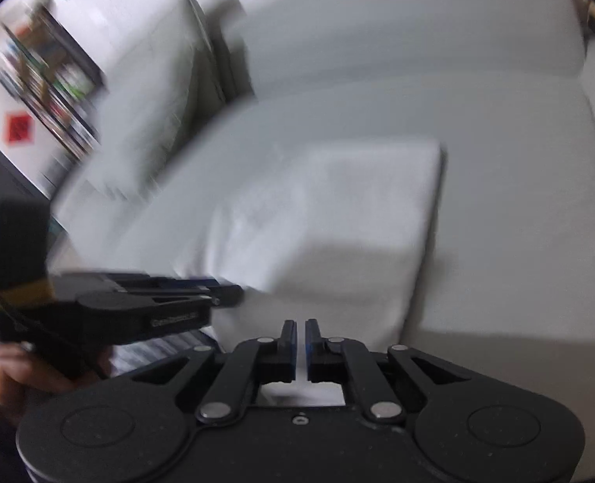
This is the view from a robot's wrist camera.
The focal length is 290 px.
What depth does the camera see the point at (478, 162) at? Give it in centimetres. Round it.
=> Estimated at 24 cm.
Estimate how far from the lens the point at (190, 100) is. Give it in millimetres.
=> I'd estimate 705 mm.
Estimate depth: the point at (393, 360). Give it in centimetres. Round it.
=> The point at (393, 360) sits about 8 cm away.
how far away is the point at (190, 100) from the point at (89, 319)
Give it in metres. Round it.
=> Looks like 0.75 m.
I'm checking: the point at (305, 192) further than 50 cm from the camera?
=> no
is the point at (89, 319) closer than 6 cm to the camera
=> no
